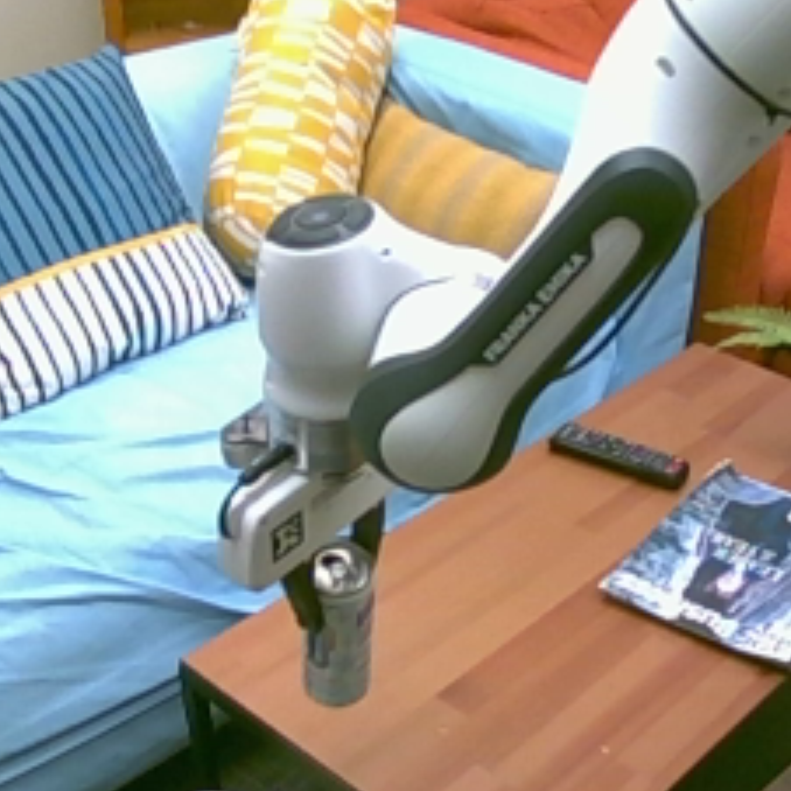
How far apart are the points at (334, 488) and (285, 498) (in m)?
0.056
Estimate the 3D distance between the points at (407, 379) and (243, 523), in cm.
19.5
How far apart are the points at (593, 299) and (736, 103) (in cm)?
12.6
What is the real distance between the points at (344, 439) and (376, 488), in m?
0.104
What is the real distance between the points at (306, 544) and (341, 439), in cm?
9.6
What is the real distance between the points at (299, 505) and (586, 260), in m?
0.308
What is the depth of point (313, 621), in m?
1.067
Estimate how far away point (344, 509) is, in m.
1.009
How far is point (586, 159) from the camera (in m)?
0.747
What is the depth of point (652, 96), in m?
0.732
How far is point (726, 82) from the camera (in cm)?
72.2
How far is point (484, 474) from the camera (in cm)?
83.3
